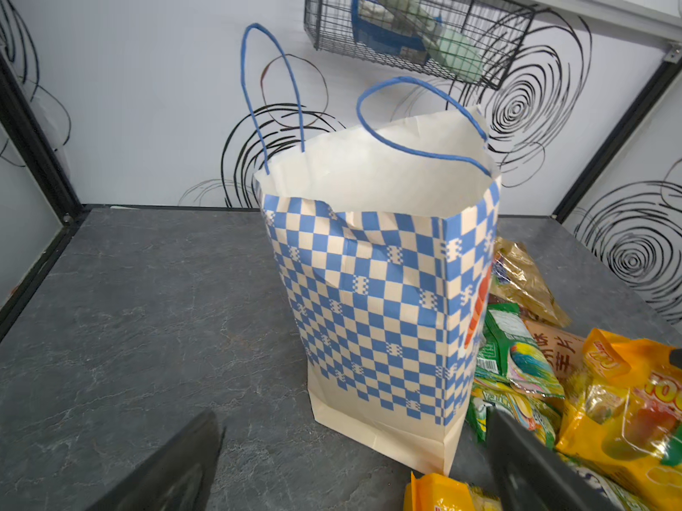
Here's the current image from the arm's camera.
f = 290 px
(1) How far should the hand move laterally to line up with the bag seen at (381,219)? Roughly is fine.
Solution: right by 2 centimetres
(2) Project the fingertip-to-mango gummy packet seen at (648,423) vector onto the approach axis: how long is it? Roughly is fine.
Solution: 12 centimetres
(3) Exercise: find the lateral displacement from the fingertips to the mango gummy packet seen at (648,423). Roughly is fine.
Solution: right by 29 centimetres
(4) Given the gripper's current pointing direction, how far ahead of the fingertips is the bag seen at (381,219)? Roughly is fine.
Solution: 10 centimetres
(5) Vertical misalignment, gripper frame, to the bag seen at (381,219): how much and which way? Roughly is fine.
Solution: up by 3 centimetres
